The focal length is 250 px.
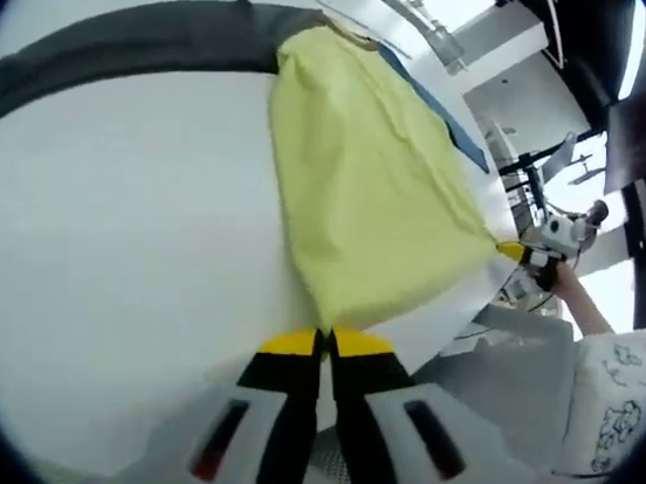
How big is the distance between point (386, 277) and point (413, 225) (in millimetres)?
65

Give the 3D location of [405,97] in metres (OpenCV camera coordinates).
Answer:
(0.128, -0.219, 0.315)

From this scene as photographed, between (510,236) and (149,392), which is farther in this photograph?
(510,236)

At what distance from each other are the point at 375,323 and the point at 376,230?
0.231 ft

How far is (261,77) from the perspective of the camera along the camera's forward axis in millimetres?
169

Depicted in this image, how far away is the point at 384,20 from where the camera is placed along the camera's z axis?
500 millimetres

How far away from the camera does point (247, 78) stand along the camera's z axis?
160mm

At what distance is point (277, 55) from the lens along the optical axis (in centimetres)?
17.7

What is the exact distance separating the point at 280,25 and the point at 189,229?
0.257m

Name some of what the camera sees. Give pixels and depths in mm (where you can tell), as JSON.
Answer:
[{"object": "yellow garment", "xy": [366, 196], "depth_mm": 192}, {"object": "dark grey strip", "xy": [115, 45]}, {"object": "blue strip", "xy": [454, 128], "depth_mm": 454}]

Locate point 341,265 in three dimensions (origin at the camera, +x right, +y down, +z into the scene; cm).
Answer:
(1.1, 1.5, 15.5)

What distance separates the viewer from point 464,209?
306 mm

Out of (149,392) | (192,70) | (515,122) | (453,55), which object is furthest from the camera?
(515,122)

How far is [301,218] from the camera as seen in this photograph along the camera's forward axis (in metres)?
0.155

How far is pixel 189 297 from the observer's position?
0.108 meters

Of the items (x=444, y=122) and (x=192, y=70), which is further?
(x=444, y=122)

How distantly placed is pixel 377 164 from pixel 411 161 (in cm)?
6.9

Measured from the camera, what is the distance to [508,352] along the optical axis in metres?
0.237
